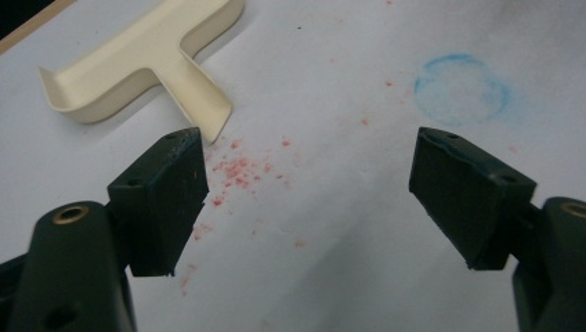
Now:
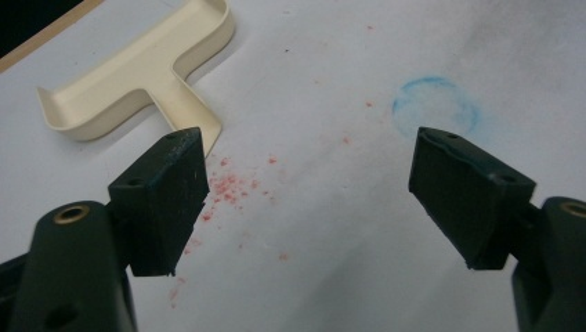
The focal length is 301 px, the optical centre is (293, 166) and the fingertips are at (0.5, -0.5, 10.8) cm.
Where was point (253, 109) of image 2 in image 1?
[265, 90]
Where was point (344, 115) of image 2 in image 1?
[363, 95]
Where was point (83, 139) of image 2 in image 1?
[87, 121]
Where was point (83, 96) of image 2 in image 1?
[86, 76]
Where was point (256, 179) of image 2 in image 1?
[269, 162]
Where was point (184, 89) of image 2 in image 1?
[192, 69]
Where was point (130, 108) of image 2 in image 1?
[136, 88]
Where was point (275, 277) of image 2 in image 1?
[291, 265]
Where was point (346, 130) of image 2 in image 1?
[364, 111]
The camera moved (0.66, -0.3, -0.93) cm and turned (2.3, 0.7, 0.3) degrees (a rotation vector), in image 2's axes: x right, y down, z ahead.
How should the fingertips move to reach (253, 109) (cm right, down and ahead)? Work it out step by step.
Match in image 1: (265, 90)
Lens distortion: small
With the camera's turn undone = (265, 90) rotated by (-2.3, -0.7, -0.3) degrees = (261, 103)
Disparity in x = 261 − 253 = 8 px, too small to triangulate
Depth by eye ≈ 20.8 cm
Right of the camera = (x − centre x) × depth ÷ focal length = (253 − 293) × 20.8 ÷ 301 = -2.8 cm
Down from the camera = (y − centre y) × depth ÷ focal length = (109 − 166) × 20.8 ÷ 301 = -3.9 cm
From the fingertips = (right, down, depth) − fingertips = (-2.8, -3.9, 20.8) − (0.5, -0.5, 10.8) = (-3.3, -3.4, 10.0) cm
Is that point where the fingertips would close? no
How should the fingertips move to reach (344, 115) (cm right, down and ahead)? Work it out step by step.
Match in image 1: (363, 95)
Lens distortion: small
With the camera's turn undone = (363, 95) rotated by (-2.3, -0.7, -0.3) degrees = (358, 107)
Disparity in x = 358 − 344 = 14 px
Pixels from centre = 358 − 293 = 65 px
Depth = (focal length × move right − pixels from centre × move ahead) ÷ disparity = (301 × 0.66 − 65 × (-0.93)) ÷ 14 = (198.66 − (-60.45)) ÷ 14 = 259.11 ÷ 14 = 18.5 cm
Right of the camera = (x − centre x) × depth ÷ focal length = (344 − 293) × 18.5 ÷ 301 = 3.1 cm
Down from the camera = (y − centre y) × depth ÷ focal length = (115 − 166) × 18.5 ÷ 301 = -3.1 cm
From the fingertips = (right, down, depth) − fingertips = (3.1, -3.1, 18.5) − (0.5, -0.5, 10.8) = (2.6, -2.6, 7.7) cm
Is that point where the fingertips would close? no
